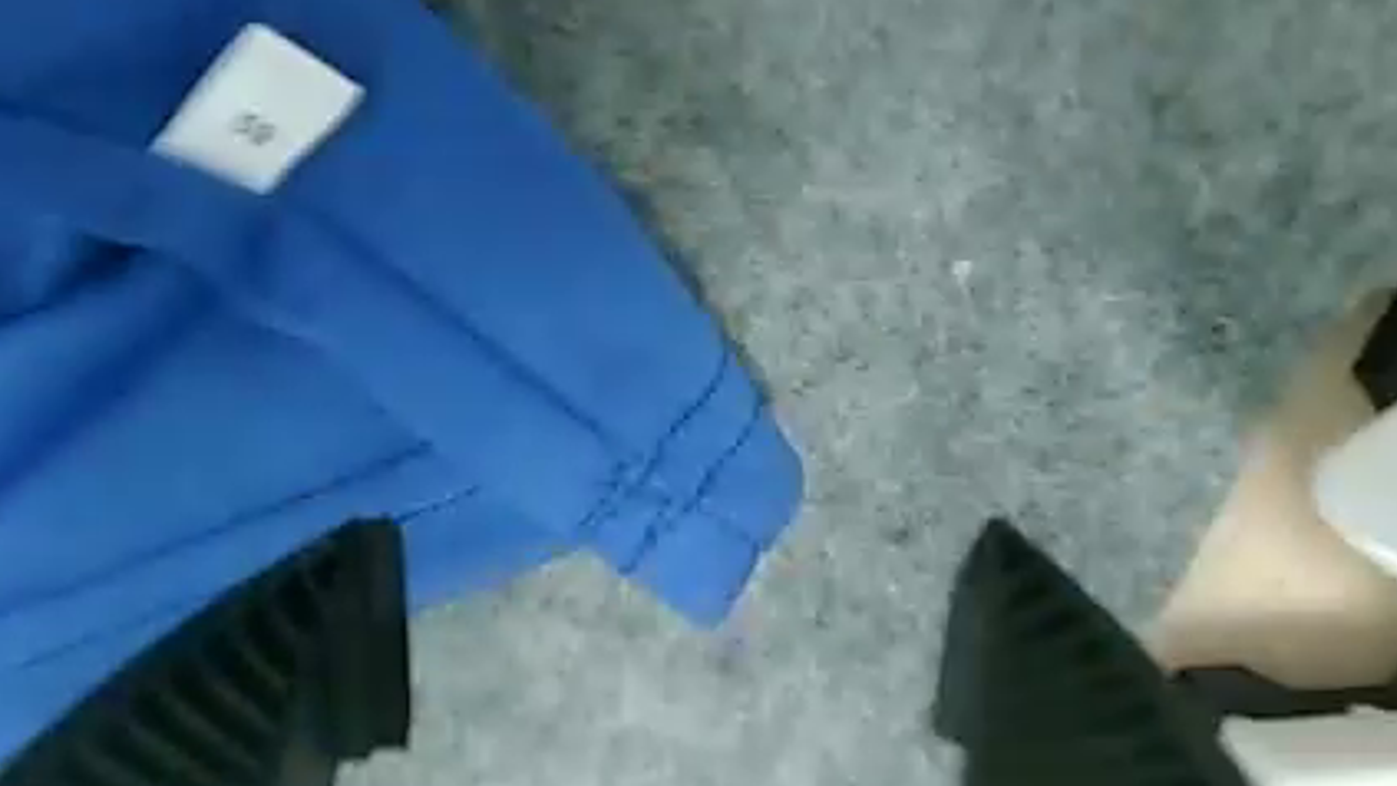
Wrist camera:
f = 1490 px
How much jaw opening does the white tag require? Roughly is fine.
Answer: A grasp on the white tag requires a jaw opening of about 13 millimeters.
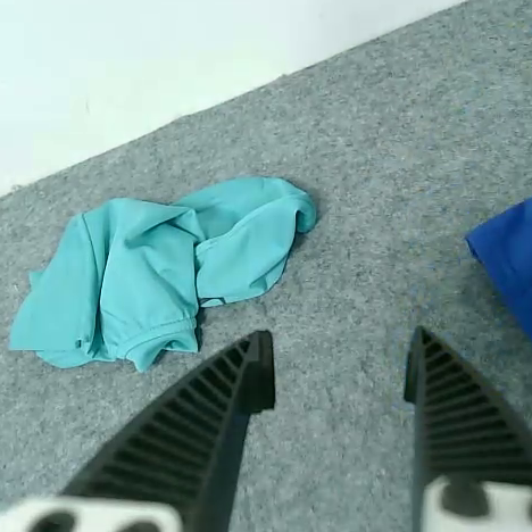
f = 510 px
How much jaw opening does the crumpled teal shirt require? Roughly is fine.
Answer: A grasp on the crumpled teal shirt requires a jaw opening of about 113 millimeters.
